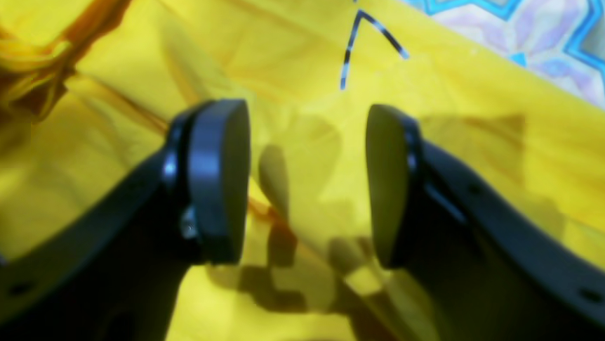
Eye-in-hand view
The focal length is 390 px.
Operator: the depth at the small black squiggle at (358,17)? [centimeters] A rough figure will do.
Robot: Approx. 17 centimeters.
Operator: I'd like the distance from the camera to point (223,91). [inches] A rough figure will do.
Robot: Approx. 6 inches.
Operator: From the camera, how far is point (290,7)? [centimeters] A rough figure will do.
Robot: Approx. 16 centimeters.
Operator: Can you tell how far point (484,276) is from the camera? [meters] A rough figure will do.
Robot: Approx. 0.07 meters.
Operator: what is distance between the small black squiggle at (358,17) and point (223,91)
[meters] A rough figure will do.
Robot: Approx. 0.07 meters.
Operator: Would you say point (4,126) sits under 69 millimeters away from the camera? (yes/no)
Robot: No.
